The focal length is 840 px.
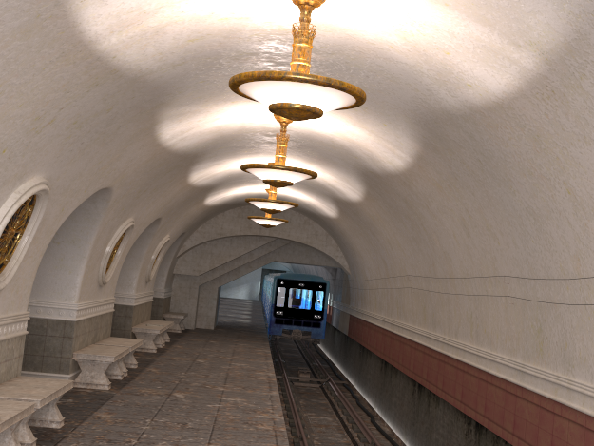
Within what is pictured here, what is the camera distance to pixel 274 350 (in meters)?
32.7

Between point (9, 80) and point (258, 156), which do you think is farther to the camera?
point (258, 156)

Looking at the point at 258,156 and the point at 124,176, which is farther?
the point at 258,156

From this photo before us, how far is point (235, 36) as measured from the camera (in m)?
7.35

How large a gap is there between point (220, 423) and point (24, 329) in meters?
2.67

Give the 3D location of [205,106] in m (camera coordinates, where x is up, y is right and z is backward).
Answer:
(1.37, -1.07, -10.02)

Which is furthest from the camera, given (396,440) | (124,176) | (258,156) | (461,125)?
(396,440)

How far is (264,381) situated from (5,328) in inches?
274

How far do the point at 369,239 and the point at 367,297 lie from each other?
12.5 feet

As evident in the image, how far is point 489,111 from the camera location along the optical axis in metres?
7.17

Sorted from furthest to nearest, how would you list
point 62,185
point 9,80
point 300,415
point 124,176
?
point 300,415 > point 124,176 > point 62,185 > point 9,80

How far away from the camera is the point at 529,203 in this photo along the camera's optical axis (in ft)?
25.9

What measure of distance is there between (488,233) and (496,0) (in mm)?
4777

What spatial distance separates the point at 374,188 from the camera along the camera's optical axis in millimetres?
13975

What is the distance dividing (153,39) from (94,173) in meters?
3.45

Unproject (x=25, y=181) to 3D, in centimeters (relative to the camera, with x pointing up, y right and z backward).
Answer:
(39, -251, -794)

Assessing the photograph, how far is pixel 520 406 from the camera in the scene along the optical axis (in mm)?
9174

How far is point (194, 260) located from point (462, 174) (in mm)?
17561

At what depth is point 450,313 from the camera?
1266 cm

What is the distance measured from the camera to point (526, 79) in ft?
20.0

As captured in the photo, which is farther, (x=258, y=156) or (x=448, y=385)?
(x=258, y=156)

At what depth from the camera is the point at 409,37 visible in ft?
21.9

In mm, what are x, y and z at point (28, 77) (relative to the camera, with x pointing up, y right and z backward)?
(1047, -1926, -6178)
